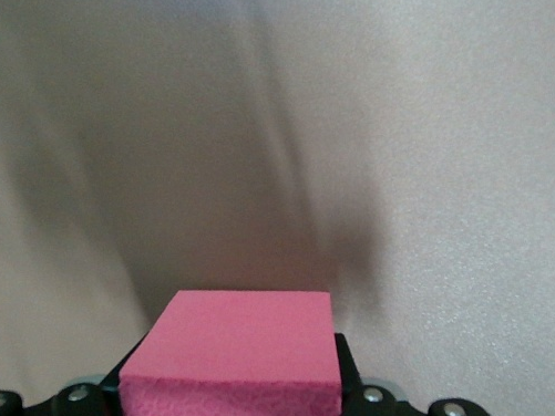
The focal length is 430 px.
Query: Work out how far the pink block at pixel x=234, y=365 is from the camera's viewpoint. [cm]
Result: Around 12.0 cm.
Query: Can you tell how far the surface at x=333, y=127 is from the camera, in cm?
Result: Around 15.4 cm.
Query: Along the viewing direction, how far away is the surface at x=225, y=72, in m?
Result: Around 0.156 m.
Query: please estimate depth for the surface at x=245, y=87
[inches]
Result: Around 6.1 in.
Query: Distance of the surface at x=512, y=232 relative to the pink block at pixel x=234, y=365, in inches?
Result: Around 4.2 in.
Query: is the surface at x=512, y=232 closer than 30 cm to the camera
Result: Yep.
